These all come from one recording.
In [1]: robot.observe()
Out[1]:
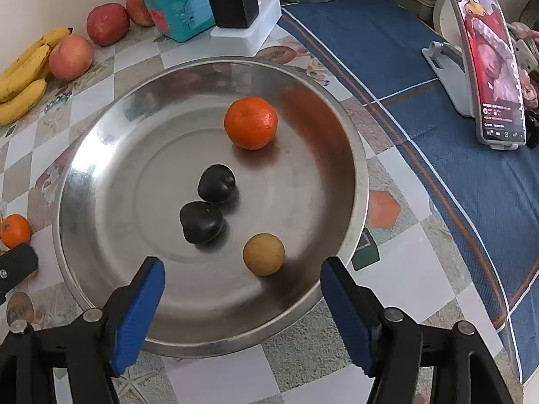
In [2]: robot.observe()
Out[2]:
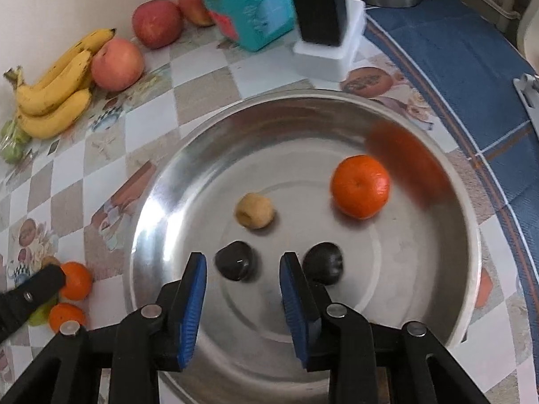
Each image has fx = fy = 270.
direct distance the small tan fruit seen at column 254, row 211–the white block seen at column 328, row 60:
5.7 in
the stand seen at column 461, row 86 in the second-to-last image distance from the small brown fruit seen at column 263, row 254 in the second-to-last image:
10.8 in
